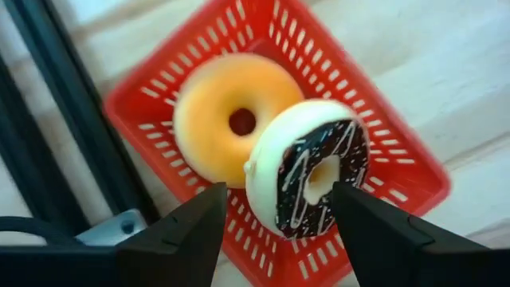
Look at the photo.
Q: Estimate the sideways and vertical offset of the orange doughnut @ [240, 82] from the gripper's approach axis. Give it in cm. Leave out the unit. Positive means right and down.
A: -2.0, -3.9
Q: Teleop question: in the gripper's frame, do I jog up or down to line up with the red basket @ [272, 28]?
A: up
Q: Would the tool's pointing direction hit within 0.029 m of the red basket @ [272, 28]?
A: no
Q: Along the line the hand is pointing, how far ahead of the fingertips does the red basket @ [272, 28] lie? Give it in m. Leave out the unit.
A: 0.080
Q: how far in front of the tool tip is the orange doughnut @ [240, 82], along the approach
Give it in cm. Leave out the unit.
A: 5.3
